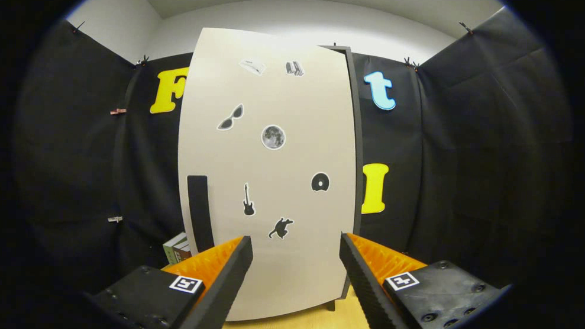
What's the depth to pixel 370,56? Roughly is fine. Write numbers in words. Ninety-nine centimetres.
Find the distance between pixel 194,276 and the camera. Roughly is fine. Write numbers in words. Eight centimetres.
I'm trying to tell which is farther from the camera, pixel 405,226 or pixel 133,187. Pixel 405,226.
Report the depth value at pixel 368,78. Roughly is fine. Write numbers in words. Ninety-eight centimetres.
